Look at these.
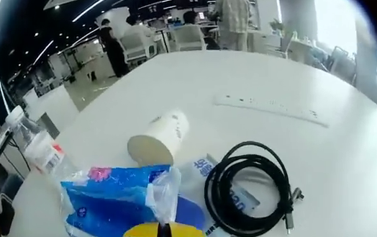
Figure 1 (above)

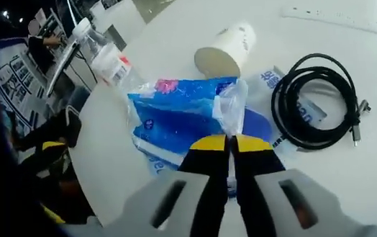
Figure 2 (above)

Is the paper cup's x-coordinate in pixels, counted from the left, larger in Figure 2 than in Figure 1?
yes
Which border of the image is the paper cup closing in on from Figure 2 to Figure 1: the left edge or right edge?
left edge
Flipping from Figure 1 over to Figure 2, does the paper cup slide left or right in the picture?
right
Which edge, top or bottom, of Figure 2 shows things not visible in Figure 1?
bottom
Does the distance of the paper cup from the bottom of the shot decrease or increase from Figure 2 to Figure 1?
decrease
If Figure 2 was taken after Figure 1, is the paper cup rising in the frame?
yes
